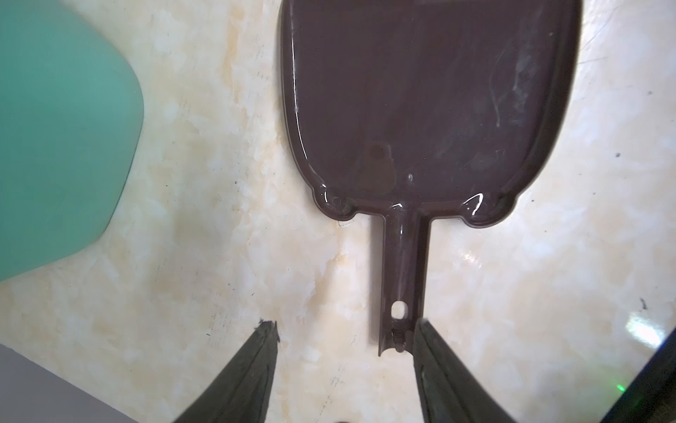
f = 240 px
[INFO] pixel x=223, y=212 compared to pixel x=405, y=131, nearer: Pixel x=405, y=131
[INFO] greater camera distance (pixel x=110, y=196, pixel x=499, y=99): Pixel x=110, y=196
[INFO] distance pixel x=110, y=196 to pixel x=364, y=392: 10.3 inches
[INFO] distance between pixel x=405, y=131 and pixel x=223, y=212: 6.0 inches
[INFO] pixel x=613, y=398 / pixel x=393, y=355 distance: 6.1 inches
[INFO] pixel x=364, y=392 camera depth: 7.9 inches
